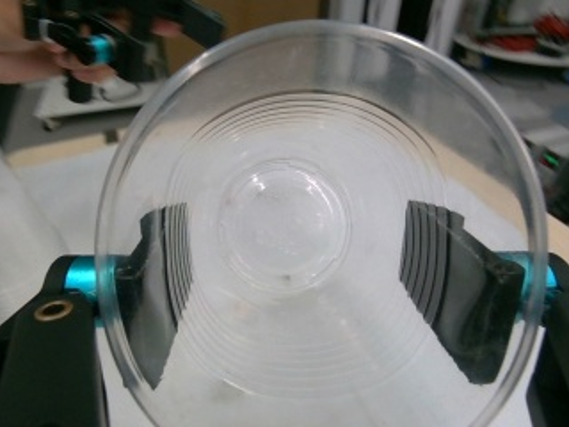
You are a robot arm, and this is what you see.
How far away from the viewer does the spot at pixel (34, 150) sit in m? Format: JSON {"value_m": 0.53}
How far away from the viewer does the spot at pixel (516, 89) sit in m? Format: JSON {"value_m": 2.25}
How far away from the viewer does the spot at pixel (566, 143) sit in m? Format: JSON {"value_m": 1.59}
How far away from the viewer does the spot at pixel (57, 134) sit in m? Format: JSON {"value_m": 1.86}
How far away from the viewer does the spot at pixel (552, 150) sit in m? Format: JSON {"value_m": 1.54}
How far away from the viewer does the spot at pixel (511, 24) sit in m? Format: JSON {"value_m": 2.44}
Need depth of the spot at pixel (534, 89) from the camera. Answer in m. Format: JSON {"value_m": 2.25}
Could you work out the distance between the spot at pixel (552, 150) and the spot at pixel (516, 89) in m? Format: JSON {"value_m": 0.89}
